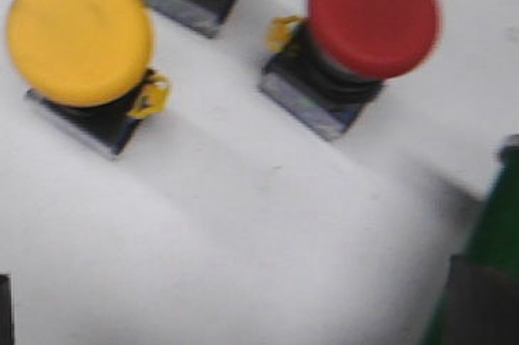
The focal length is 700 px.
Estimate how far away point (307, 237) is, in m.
0.254
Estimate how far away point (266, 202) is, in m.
0.256
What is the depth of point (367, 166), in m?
0.264
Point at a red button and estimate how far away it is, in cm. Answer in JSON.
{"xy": [374, 16], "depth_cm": 19.5}
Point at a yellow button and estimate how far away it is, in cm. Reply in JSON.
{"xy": [77, 24], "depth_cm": 18.4}
